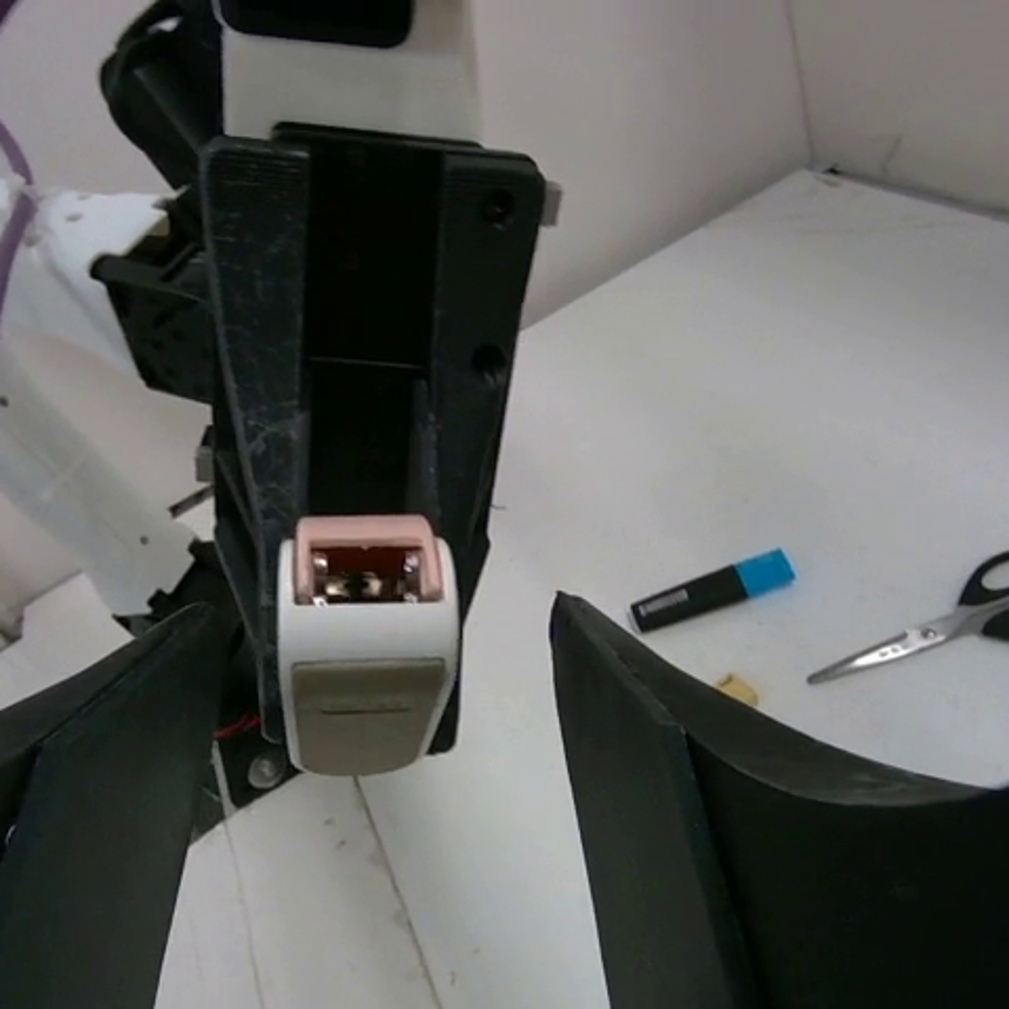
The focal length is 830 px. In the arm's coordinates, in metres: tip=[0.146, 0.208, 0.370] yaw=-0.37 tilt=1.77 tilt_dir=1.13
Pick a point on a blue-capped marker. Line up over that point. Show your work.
Blue-capped marker: pixel (755, 577)
Spot straight below the gripper: (387, 617)
Error right in the image ≈ 0.114 m
Error up in the image ≈ 0.291 m
Image right, in the arm's axes = (cos(yaw), sin(yaw)) = (cos(-0.37), sin(-0.37)) = (0.932, -0.362)
Image up, in the arm's axes = (-sin(yaw), cos(yaw)) = (0.362, 0.932)
Move = error right × image right + error up × image up = 0.114 × (0.932, -0.362) + 0.291 × (0.362, 0.932) = (0.212, 0.230) m
New position = tip + move = (0.146, 0.208) + (0.212, 0.230) = (0.358, 0.438) m
Distance to move = √(0.212² + 0.230²) = 0.313 m
Lined up to begin with (within 0.02 m)? 0.313 ≥ 0.02, so no
